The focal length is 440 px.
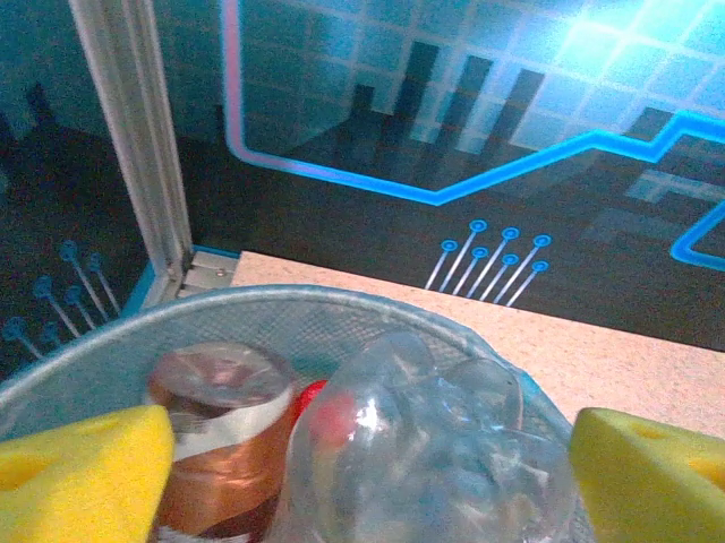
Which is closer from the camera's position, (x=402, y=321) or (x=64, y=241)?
(x=402, y=321)

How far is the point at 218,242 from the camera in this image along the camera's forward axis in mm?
546

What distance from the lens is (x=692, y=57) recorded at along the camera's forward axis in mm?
317

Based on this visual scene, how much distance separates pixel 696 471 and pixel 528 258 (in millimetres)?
461

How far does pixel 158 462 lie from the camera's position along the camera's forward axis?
0.089 m

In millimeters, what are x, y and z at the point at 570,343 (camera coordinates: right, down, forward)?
(266, 93, 560)

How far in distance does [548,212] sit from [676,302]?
234 millimetres

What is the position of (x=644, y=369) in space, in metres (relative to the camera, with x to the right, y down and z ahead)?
(0.360, 0.126, 0.558)

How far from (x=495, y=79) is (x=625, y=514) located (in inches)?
13.35

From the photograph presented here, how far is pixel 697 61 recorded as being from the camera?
319 millimetres

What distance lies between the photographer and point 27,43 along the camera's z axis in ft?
0.876

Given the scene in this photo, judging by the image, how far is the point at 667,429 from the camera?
0.078 metres

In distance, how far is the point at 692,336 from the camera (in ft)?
1.905

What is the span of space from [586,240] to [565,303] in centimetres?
11.7

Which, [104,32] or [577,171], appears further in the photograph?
[577,171]

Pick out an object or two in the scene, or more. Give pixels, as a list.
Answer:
- crushed clear bottle (431, 441)
- orange bottle (221, 436)

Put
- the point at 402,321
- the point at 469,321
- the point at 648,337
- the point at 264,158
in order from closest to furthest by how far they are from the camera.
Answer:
the point at 402,321 < the point at 264,158 < the point at 469,321 < the point at 648,337

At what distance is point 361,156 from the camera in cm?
42.0
